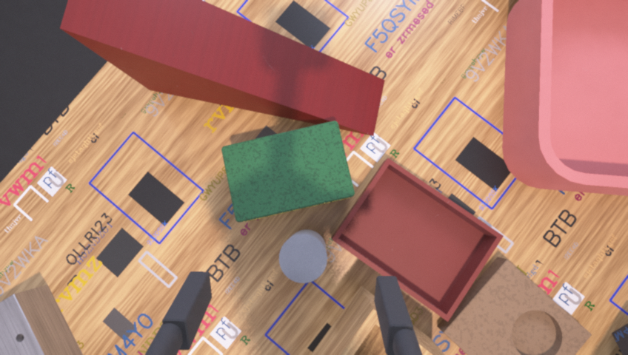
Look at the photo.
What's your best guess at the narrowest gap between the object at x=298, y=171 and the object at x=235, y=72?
Approximately 4 mm
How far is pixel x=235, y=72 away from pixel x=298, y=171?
Approximately 81 mm
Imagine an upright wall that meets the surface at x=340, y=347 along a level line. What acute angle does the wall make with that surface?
Approximately 0 deg
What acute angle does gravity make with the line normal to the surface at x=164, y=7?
Approximately 27 deg
